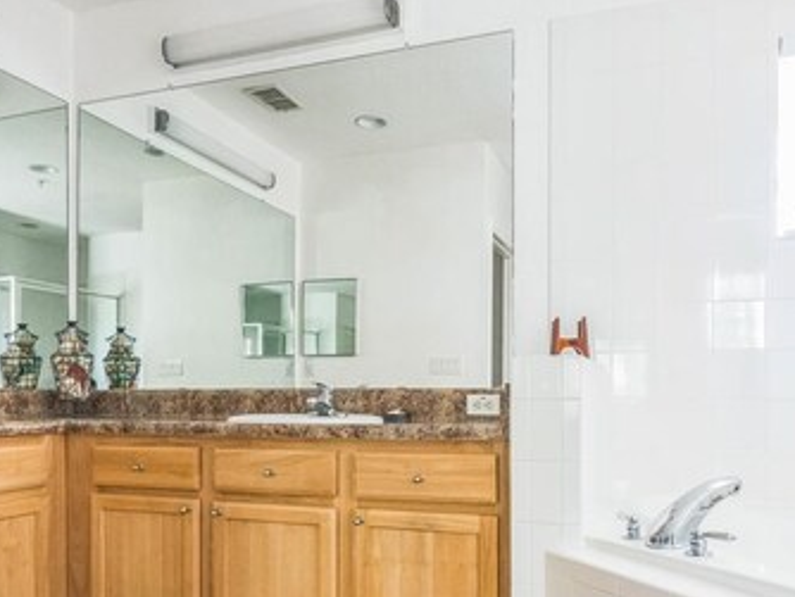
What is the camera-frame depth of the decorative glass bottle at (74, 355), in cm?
270.4
